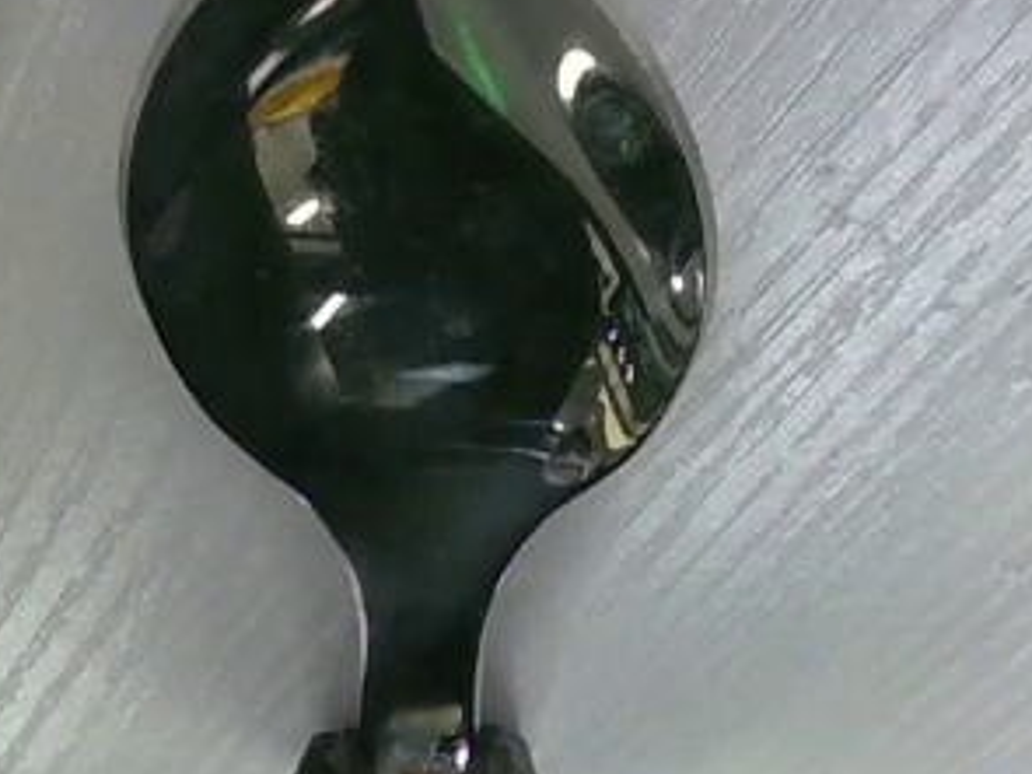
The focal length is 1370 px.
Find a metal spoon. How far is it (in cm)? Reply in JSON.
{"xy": [414, 204], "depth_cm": 10.2}
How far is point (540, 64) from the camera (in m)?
0.097
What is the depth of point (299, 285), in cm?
10.6
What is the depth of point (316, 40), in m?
0.096
